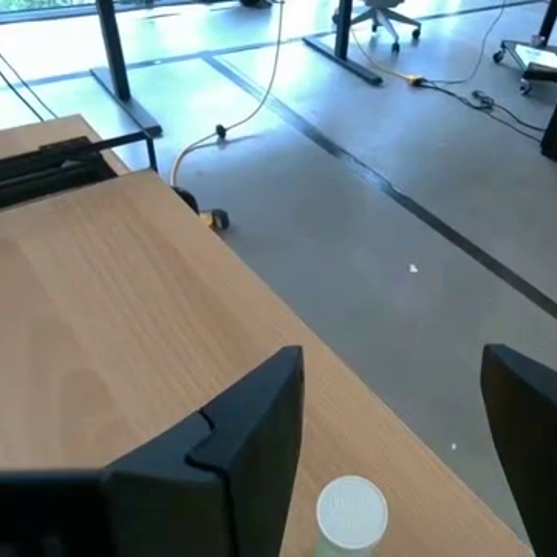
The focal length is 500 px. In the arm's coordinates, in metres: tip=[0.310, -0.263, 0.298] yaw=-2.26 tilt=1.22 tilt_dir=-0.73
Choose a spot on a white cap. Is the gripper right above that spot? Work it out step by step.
White cap: at (351, 505)
Spot straight below the gripper: (351, 542)
Error right in the picture ≈ 0.000 m
Error up in the picture ≈ 0.013 m
Picture right, in the arm's axes = (cos(yaw), sin(yaw)) = (cos(-2.26), sin(-2.26)) = (-0.636, -0.772)
Picture up, in the arm's axes = (-sin(yaw), cos(yaw)) = (0.772, -0.636)
Move = error right · picture right + error up · picture up = 0.000 · (-0.636, -0.772) + 0.013 · (0.772, -0.636) = (0.010, -0.008) m
New position = tip + move = (0.310, -0.263) + (0.010, -0.008) = (0.320, -0.271) m
Distance to move = √(0.010² + (-0.008)²) = 0.013 m
Lined up (within 0.02 m)? 0.013 < 0.02, so yes
